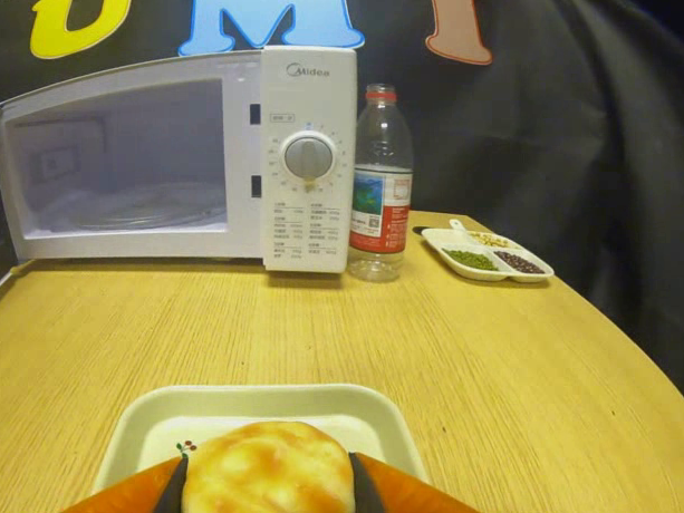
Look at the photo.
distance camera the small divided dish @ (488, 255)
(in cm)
approx. 45.7 centimeters

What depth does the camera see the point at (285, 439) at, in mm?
approx. 114 millimeters

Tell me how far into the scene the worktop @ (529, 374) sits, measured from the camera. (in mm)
approx. 251 millimeters

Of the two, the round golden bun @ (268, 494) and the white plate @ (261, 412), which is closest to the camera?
the round golden bun

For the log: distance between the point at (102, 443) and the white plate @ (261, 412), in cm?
approx. 9.5 centimeters

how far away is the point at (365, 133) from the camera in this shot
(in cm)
approx. 33.5 centimeters

